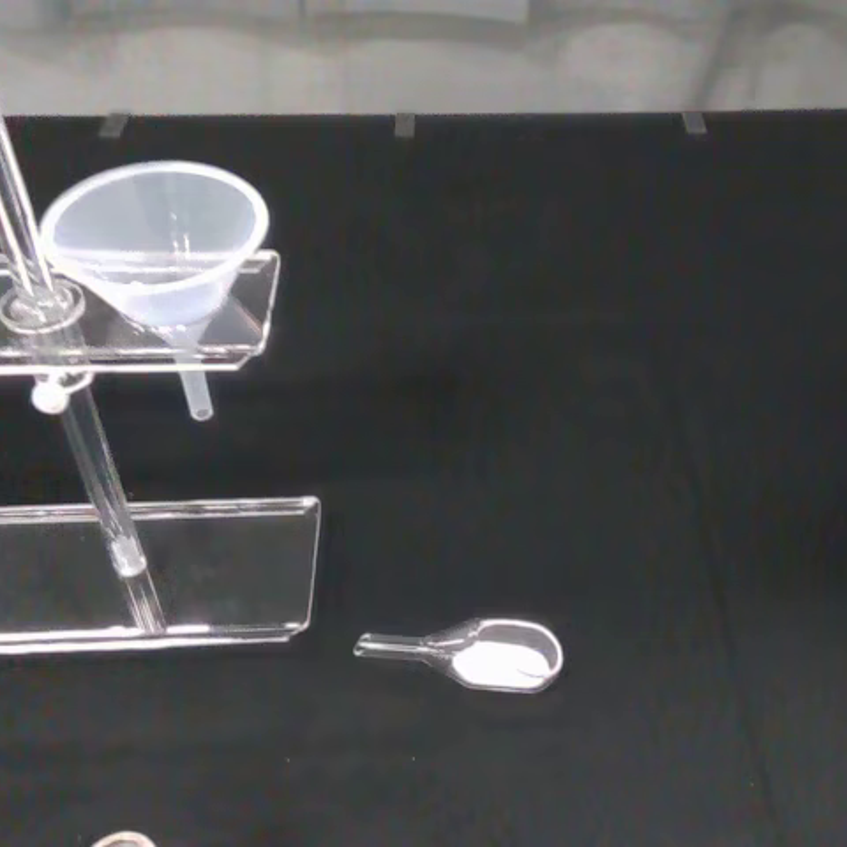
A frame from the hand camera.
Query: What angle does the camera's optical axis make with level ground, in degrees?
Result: around 42 degrees
